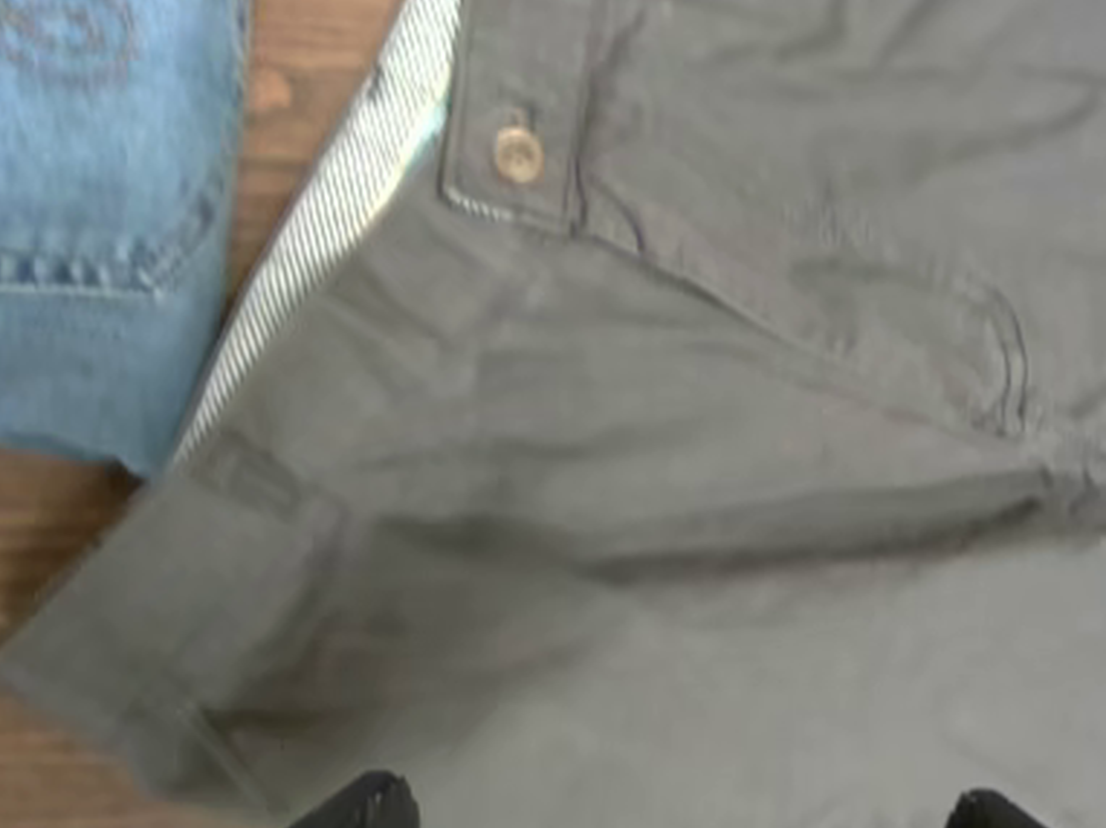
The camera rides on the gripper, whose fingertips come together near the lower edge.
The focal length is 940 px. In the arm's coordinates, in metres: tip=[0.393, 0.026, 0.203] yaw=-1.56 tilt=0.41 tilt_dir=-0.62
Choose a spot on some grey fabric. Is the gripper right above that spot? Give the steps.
Grey fabric: pixel (736, 508)
Spot straight below the gripper: (517, 518)
Offset right in the image ≈ 0.071 m
Offset up in the image ≈ 0.001 m
Image right, in the arm's axes = (cos(yaw), sin(yaw)) = (cos(-1.56), sin(-1.56)) = (0.011, -1.000)
Image up, in the arm's axes = (-sin(yaw), cos(yaw)) = (1.000, 0.011)
Move = offset right · image right + offset up · image up = 0.071 · (0.011, -1.000) + 0.001 · (1.000, 0.011) = (0.002, -0.071) m
Target = tip + move = (0.393, 0.026) + (0.002, -0.071) = (0.395, -0.045) m
Length of the move = √(0.002² + (-0.071)²) = 0.071 m
Lined up (within 0.02 m)? 0.071 ≥ 0.02, so no
